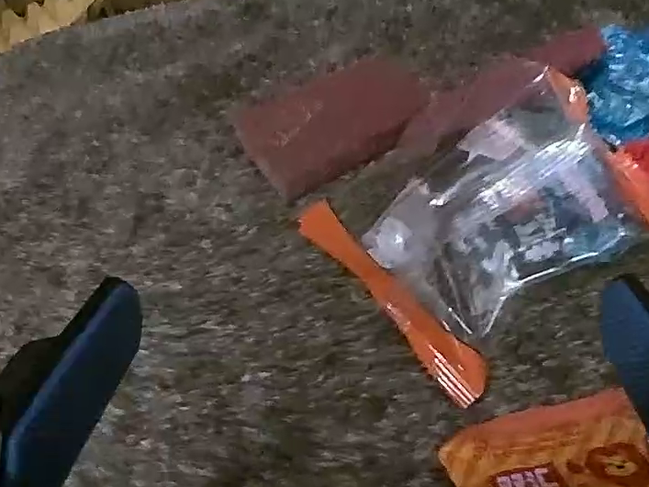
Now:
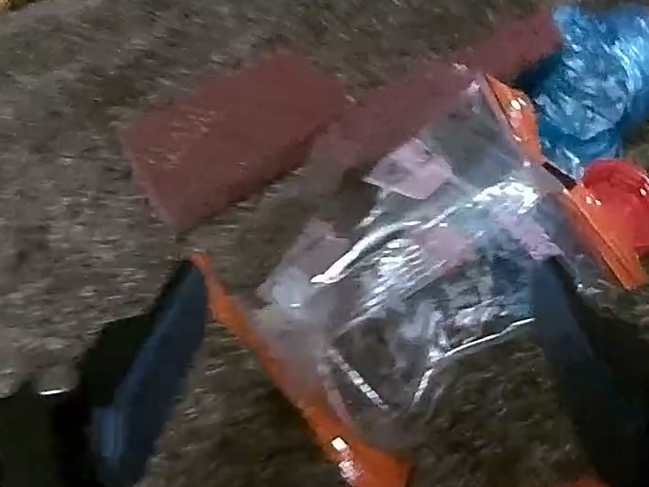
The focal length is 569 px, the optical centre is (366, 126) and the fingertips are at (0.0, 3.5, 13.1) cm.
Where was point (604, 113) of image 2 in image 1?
[640, 106]
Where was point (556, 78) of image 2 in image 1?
[602, 78]
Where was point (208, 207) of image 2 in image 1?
[314, 178]
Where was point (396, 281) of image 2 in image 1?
[480, 225]
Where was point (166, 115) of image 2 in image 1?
[275, 105]
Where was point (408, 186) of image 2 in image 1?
[489, 150]
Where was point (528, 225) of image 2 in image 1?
[583, 182]
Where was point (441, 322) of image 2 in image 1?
[513, 258]
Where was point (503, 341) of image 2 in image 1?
[561, 274]
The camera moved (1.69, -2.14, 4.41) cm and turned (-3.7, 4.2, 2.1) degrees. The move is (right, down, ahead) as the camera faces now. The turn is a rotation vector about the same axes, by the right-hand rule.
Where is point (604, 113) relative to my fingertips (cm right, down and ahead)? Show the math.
Match in image 1: (640, 106)
Lens distortion: large, but it has little effect on this depth
Corrected for the turn = (640, 106) rotated by (3.7, -4.2, -2.1) degrees = (590, 61)
Disparity in y = 61 − 113 = -52 px
Pixels from centre = 61 − 126 = -65 px
Depth = (focal length × move down − pixels from centre × move ahead) / disparity = (569 × (-2.14) − (-65) × 4.41) / (-52) = (-1217.66 − (-286.65)) / (-52) = -931.01 / (-52) = 17.9 cm
Right of the camera ≈ 8.0 cm
Down from the camera ≈ -0.4 cm
From the fingertips = (right, down, depth) − fingertips = (8.0, -0.4, 17.9) − (0.0, 3.5, 13.1) = (8.0, -3.9, 4.8) cm
Would closing now pinch that exact spot? no
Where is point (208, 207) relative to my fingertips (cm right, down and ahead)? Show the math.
Match in image 1: (314, 178)
Lens distortion: too large to triangulate
Estimated depth ≈ 19.5 cm
Right of the camera ≈ -5.6 cm
Down from the camera ≈ 2.9 cm
From the fingertips = (right, down, depth) − fingertips = (-5.6, 2.9, 19.5) − (0.0, 3.5, 13.1) = (-5.6, -0.6, 6.4) cm
Would closing now pinch that exact spot? no
